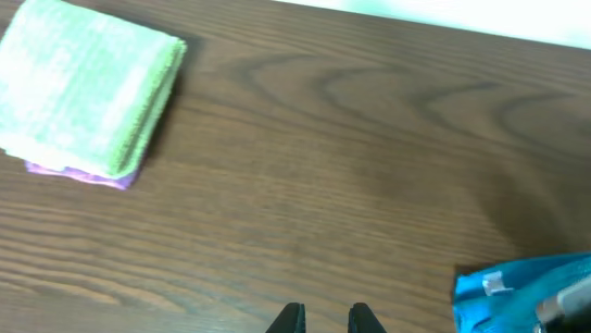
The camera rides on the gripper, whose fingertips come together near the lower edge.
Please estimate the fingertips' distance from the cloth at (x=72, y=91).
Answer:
32.2cm
